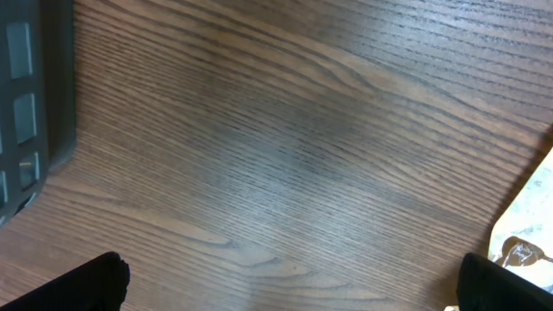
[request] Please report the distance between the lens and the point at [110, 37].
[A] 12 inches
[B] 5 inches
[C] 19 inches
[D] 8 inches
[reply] D
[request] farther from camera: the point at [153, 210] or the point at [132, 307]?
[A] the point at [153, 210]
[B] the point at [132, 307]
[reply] B
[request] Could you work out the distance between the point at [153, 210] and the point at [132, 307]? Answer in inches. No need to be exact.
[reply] 5 inches
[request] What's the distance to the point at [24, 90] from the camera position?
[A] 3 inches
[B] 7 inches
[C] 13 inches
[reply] B
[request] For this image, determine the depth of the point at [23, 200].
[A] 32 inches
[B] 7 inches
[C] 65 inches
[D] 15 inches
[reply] B
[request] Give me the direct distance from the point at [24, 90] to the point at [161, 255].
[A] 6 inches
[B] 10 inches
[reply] A
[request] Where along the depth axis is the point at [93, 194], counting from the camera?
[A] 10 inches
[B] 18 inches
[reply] A
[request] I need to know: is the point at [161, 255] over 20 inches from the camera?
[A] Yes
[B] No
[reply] B
